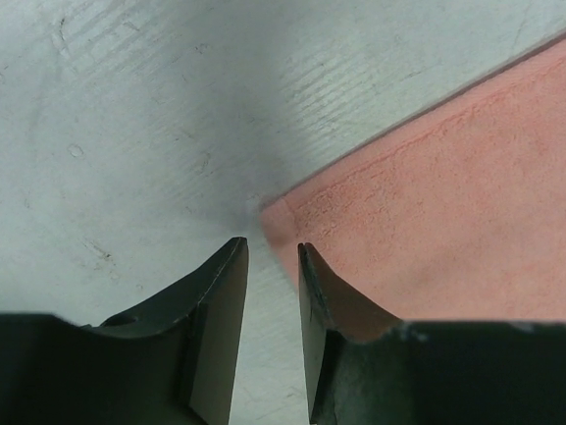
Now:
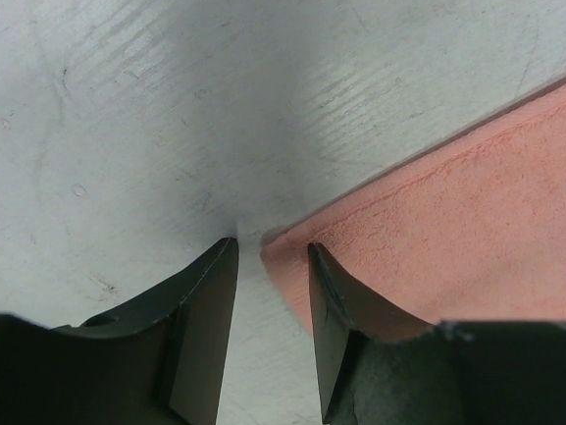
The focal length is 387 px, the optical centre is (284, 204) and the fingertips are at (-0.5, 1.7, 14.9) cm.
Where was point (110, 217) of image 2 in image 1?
[107, 179]
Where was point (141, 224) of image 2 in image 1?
[139, 187]
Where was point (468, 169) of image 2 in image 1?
[463, 129]
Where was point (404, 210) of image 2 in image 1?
[401, 171]
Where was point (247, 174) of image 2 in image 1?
[247, 134]
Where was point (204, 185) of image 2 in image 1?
[203, 145]
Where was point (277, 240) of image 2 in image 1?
[276, 203]
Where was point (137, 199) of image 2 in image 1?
[136, 160]
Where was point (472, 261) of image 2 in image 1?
[465, 225]
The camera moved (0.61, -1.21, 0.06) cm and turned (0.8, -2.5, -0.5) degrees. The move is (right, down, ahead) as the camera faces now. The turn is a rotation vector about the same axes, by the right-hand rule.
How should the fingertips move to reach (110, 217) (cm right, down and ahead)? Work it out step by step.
Match in image 1: (107, 179)
Lens distortion: small
Without the rotation = (107, 179) rotated by (-0.8, 2.5, 0.5) degrees = (127, 183)
Disparity in y = 183 - 217 = -34 px
Pixels from centre = 183 - 204 = -21 px
Depth = (focal length * move down - pixels from centre * move ahead) / disparity = (387 * (-1.21) - (-21) * 0.06) / (-34) = (-468.27 - (-1.26)) / (-34) = -467.01 / (-34) = 13.7 cm
Right of the camera = (x - centre x) * depth / focal length = (110 - 284) * 13.7 / 387 = -6.2 cm
Down from the camera = (y - centre y) * depth / focal length = (217 - 204) * 13.7 / 387 = 0.5 cm
Offset = (right, down, depth) - fingertips = (-6.2, 0.5, 13.7) - (-0.5, 1.7, 14.9) = (-5.7, -1.2, -1.2) cm
Between the fingers? no
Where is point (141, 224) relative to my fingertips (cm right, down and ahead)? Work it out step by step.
Match in image 1: (139, 187)
Lens distortion: small
Without the rotation = (139, 187) rotated by (-0.8, 2.5, 0.5) degrees = (158, 191)
Disparity in y = 191 - 224 = -33 px
Pixels from centre = 191 - 204 = -13 px
Depth = (focal length * move down - pixels from centre * move ahead) / disparity = (387 * (-1.21) - (-13) * 0.06) / (-33) = (-468.27 - (-0.78)) / (-33) = -467.49 / (-33) = 14.2 cm
Right of the camera = (x - centre x) * depth / focal length = (141 - 284) * 14.2 / 387 = -5.2 cm
Down from the camera = (y - centre y) * depth / focal length = (224 - 204) * 14.2 / 387 = 0.7 cm
Offset = (right, down, depth) - fingertips = (-5.2, 0.7, 14.2) - (-0.5, 1.7, 14.9) = (-4.7, -1.0, -0.7) cm
Between the fingers? maybe
